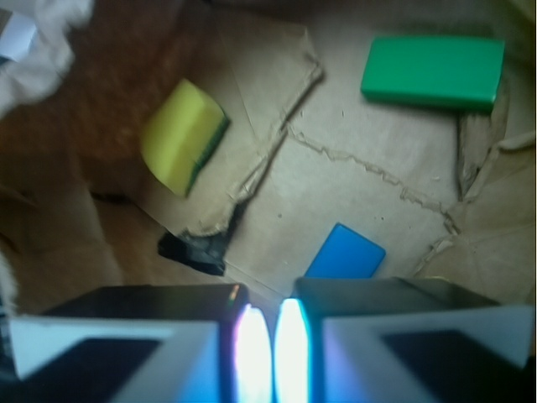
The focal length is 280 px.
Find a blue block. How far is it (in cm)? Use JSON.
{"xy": [347, 255], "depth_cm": 14.7}
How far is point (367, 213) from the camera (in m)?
0.156
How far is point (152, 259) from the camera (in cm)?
17.4
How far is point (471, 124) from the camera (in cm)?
12.4
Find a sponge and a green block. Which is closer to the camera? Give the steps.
Sponge: at (181, 136), depth ≈ 16.2 cm
Green block: at (445, 71), depth ≈ 11.9 cm
Comparison: 11.9 < 16.2
Closer: green block
